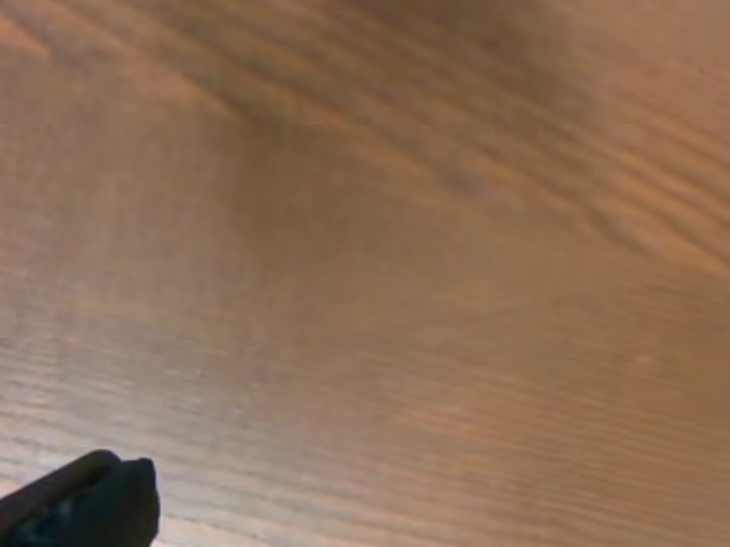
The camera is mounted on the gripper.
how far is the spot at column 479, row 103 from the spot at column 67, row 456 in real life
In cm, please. 22.4 cm.
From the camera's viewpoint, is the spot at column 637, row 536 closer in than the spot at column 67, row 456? No.
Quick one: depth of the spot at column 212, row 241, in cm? 30.8 cm.
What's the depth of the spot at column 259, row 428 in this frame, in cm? 30.9 cm.
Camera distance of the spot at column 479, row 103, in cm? 33.5 cm.
